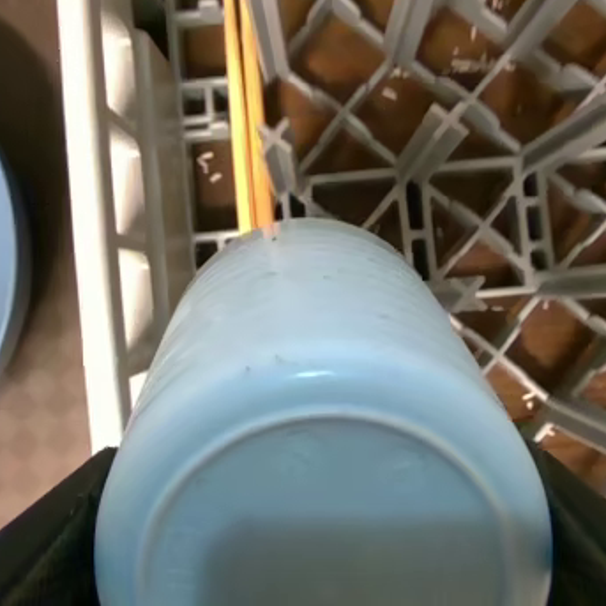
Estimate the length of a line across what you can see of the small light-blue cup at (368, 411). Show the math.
Real span ≈ 4.7 cm
Edges: (135, 411), (504, 411)
Span in pixels = 504 - 135 = 369 px
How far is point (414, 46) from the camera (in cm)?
22.9
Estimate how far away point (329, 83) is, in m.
0.257
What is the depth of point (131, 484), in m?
0.068
